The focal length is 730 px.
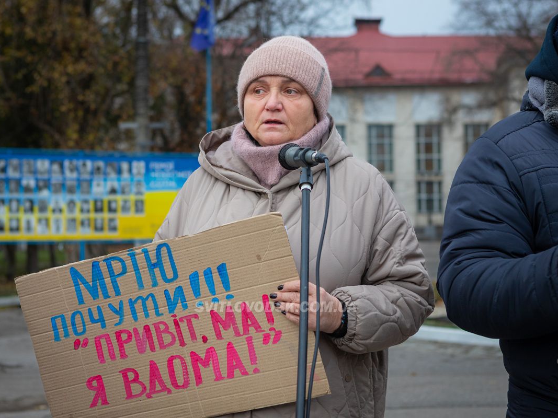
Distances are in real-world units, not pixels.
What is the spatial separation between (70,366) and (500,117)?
36933mm

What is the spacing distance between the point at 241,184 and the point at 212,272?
0.37m

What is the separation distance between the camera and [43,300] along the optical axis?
2.38 meters

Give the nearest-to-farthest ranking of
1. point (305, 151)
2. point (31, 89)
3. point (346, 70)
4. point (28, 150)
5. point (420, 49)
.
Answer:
point (305, 151) < point (28, 150) < point (31, 89) < point (346, 70) < point (420, 49)

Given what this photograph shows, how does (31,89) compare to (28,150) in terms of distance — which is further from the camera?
(31,89)

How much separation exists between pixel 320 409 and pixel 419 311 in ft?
1.50

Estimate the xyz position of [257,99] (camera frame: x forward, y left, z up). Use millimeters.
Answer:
(2592, 76, 391)

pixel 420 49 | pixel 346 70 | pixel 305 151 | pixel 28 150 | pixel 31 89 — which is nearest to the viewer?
pixel 305 151

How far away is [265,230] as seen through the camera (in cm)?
220

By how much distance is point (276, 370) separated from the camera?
2.24 meters

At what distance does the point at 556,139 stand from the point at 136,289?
1.33 m

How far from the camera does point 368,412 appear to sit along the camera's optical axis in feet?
7.85

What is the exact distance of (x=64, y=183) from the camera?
42.3ft

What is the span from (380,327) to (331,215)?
400 mm

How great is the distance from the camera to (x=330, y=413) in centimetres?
230

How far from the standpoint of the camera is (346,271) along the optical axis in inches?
93.0

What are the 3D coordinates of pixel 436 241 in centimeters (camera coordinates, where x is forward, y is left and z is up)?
(4806, -1040, -212)

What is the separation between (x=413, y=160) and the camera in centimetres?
5149

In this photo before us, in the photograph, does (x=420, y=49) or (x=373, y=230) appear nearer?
(x=373, y=230)

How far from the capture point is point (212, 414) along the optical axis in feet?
7.49

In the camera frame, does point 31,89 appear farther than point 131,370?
Yes

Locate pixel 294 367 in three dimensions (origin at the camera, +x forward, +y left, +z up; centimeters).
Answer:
(223, -5, -49)

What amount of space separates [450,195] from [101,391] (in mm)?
1268
